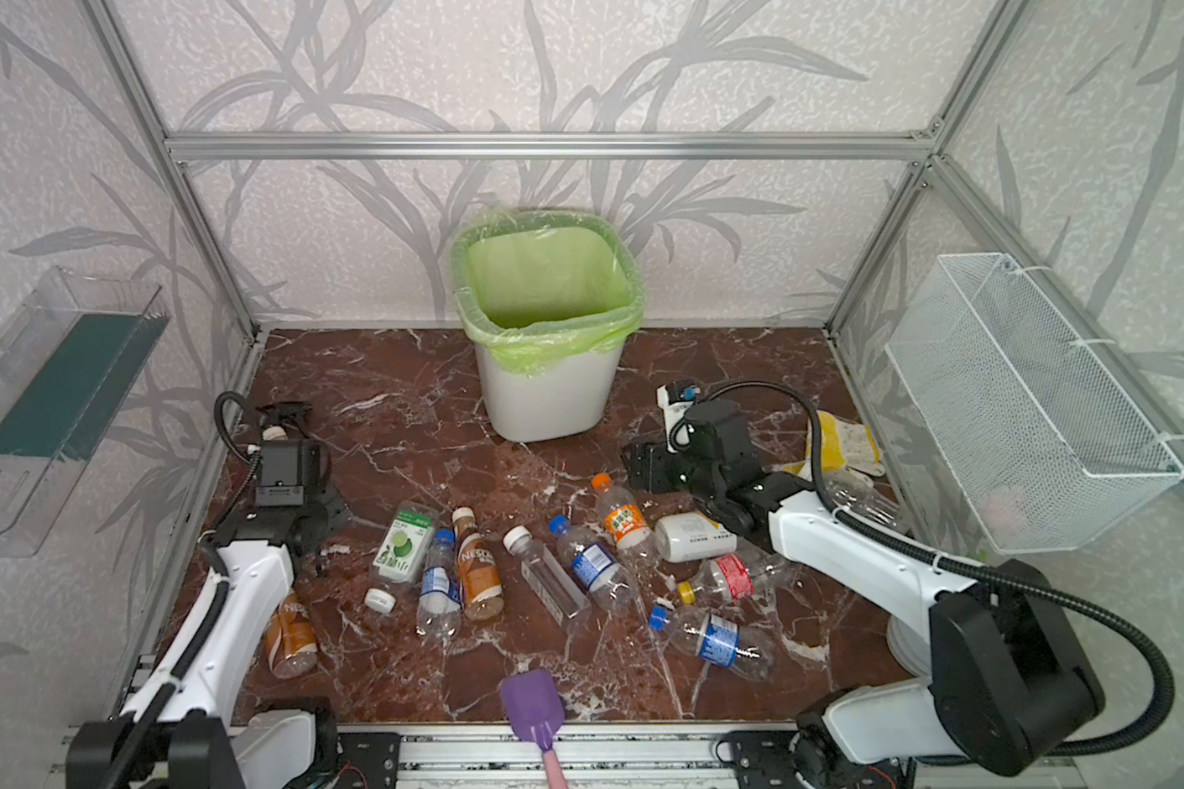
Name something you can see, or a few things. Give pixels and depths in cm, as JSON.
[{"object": "purple pink silicone spatula", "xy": [534, 701], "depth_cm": 79.3}, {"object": "white wire mesh basket", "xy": [1050, 451], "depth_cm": 63.9}, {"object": "white trash bin", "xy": [555, 402], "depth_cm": 103.5}]
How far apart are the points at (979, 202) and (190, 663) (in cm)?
111.0
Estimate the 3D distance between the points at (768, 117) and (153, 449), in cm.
109.7
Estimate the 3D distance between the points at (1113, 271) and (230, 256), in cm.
129.4
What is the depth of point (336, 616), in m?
0.875
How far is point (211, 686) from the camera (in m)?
0.440
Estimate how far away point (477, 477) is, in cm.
101.9
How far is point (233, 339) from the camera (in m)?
1.247
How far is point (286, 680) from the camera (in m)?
0.806
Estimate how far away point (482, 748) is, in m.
0.775
